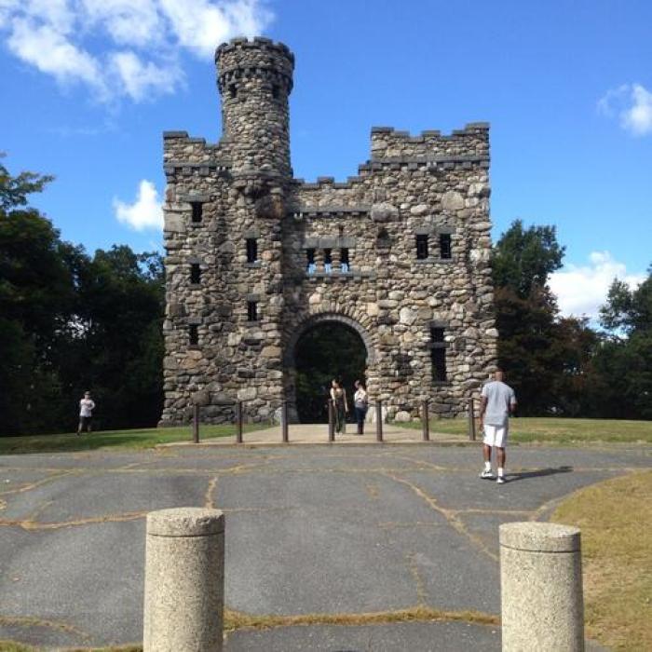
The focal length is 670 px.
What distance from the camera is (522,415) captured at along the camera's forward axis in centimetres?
4528

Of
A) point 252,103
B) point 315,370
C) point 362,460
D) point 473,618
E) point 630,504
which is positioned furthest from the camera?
point 315,370

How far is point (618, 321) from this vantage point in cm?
5738

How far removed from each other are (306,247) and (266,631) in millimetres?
19807

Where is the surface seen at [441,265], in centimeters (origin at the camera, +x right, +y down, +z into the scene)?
(416, -215, 2403)

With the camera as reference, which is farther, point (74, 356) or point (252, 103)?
point (74, 356)

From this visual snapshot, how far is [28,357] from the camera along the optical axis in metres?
32.0

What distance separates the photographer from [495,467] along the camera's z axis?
1175 centimetres

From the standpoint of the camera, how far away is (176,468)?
1172cm

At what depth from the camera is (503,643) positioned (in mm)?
4324

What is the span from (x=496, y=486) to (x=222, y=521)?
6.73m

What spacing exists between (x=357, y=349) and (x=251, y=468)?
39.0 metres

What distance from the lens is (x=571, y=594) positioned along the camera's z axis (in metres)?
4.17

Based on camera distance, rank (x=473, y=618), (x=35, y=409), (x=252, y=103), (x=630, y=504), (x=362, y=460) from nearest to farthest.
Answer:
(x=473, y=618)
(x=630, y=504)
(x=362, y=460)
(x=252, y=103)
(x=35, y=409)

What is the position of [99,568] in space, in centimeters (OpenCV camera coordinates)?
(-219, 235, 648)

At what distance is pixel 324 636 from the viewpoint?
511 centimetres

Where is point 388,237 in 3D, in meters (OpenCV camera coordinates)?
(2.26, -3.20, 24.08)

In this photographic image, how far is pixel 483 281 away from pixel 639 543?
17553 mm

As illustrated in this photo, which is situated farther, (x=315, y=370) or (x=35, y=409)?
(x=315, y=370)

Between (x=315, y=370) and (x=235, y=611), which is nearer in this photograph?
(x=235, y=611)

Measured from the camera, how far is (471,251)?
24.2 metres

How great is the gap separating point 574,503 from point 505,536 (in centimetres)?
509

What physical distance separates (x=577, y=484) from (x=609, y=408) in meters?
45.3
